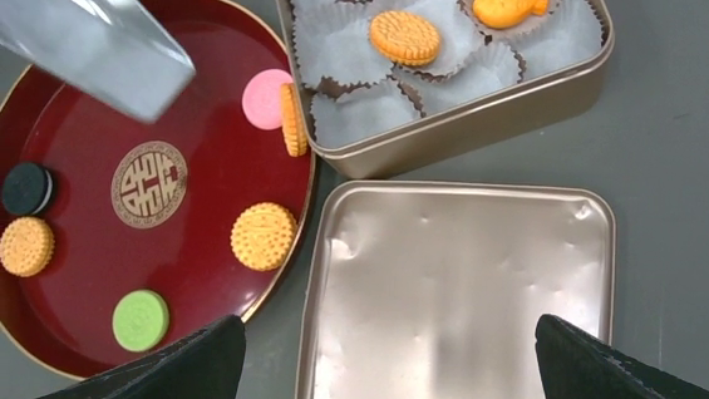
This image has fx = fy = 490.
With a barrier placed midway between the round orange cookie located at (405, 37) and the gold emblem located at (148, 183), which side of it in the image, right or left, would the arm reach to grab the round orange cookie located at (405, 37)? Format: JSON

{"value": "right"}

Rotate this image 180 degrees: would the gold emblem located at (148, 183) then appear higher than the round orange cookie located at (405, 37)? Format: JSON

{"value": "yes"}

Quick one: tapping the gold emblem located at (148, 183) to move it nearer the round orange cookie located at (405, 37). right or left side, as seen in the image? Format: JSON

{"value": "left"}

